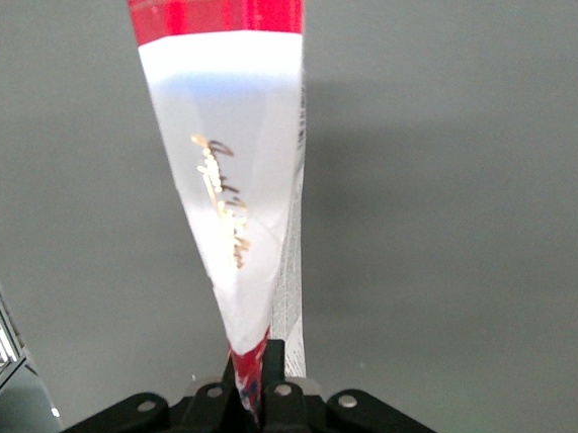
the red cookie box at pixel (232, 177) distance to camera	4 inches.
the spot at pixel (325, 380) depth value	19 inches.
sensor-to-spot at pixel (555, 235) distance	16 inches.
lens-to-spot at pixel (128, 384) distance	18 inches.
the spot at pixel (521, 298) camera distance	17 inches.
